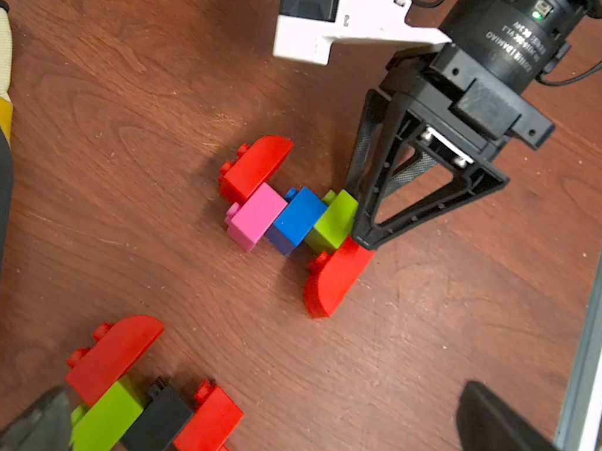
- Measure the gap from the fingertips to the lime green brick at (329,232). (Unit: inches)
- About 5.8 inches.
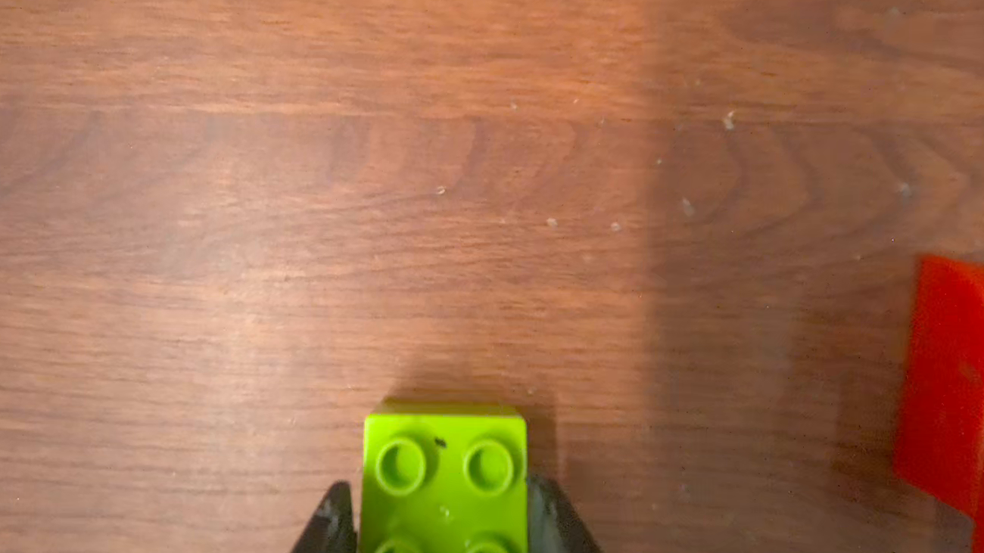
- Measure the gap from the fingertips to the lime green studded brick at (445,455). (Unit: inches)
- About 0.4 inches.
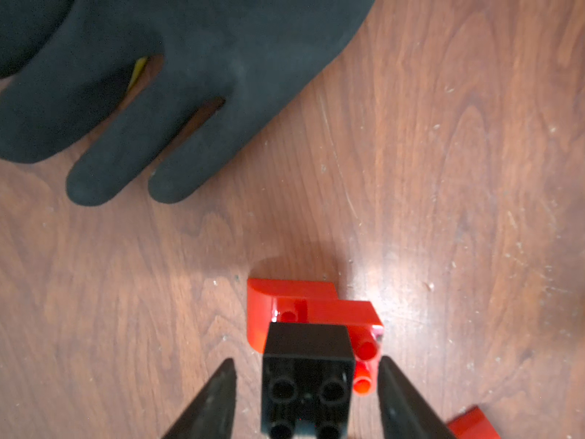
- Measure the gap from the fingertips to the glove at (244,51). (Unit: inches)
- About 4.6 inches.
